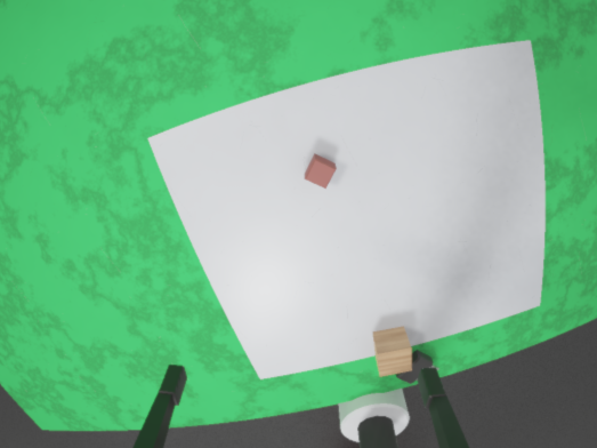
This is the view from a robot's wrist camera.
Query: If I'm looking through this camera, how far away is the block seen at (392, 351)? Answer in centimetres. Reply in plain English.
Result: It's about 34.5 cm away.
Query: what depth is the charger seen at (418, 362) at
Answer in centimetres. Reply in plain English.
Result: Maybe 37.6 cm.
Query: How much distance separates the camera from point (236, 272)? Answer in centimetres. Reply in plain English.
Result: Looks like 35.0 cm.
